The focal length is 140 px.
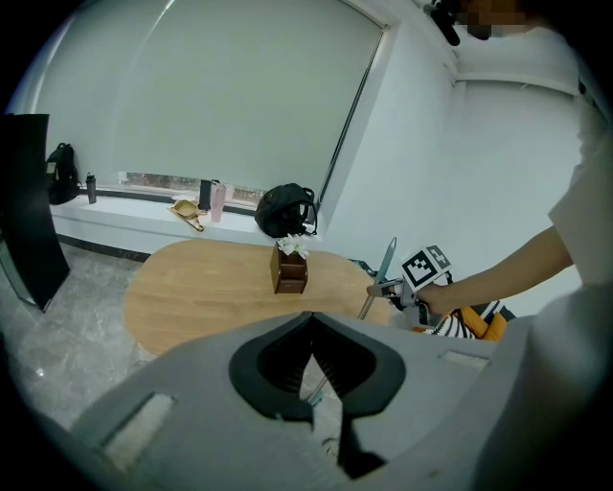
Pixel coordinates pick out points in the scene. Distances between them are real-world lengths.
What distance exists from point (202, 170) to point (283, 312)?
1018 mm

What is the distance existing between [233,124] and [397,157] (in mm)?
1226

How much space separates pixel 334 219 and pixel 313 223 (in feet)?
0.882

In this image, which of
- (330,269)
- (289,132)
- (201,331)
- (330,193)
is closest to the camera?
(201,331)

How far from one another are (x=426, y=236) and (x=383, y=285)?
1446mm

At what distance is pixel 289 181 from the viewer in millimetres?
1049

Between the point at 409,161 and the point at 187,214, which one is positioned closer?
the point at 187,214

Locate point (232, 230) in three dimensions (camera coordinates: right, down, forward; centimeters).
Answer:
(-47.9, -8.0, 86.2)

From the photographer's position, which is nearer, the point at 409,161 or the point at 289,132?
the point at 289,132

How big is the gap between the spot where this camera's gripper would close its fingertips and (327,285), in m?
0.494

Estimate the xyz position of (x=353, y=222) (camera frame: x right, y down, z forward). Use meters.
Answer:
(0.378, -0.172, 1.138)

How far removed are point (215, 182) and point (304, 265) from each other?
2.494 ft

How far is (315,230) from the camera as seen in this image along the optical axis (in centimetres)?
112.3

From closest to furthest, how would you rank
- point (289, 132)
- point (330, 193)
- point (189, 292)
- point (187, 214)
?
point (189, 292)
point (187, 214)
point (289, 132)
point (330, 193)

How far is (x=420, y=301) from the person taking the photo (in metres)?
0.238

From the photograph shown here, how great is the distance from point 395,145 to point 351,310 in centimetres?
120.8

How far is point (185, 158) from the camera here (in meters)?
0.707

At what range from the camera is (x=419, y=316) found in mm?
233

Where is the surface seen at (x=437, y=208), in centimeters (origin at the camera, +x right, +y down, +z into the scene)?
(132.7, -35.3, 116.7)

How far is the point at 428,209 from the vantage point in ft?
4.106

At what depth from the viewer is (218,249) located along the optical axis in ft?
1.798

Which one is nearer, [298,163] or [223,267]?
[223,267]

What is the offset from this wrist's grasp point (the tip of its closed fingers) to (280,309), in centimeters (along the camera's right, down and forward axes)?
(-9.0, 14.8, 30.3)

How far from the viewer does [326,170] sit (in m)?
1.096

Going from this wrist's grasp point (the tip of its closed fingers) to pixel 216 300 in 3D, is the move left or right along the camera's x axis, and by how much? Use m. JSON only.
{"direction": "left", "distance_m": 0.265}

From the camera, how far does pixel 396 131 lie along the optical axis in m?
0.846

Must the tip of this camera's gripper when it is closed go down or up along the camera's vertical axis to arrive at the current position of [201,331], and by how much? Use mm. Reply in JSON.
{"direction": "down", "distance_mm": 157}
